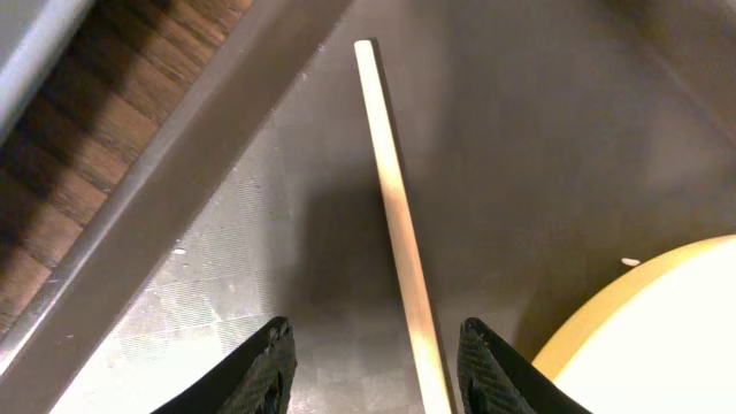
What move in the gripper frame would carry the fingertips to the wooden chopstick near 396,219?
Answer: right: 0.8cm, up: 2.3cm, forward: 2.3cm
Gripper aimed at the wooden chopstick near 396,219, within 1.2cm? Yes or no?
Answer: no
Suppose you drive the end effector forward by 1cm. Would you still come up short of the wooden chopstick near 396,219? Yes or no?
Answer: yes
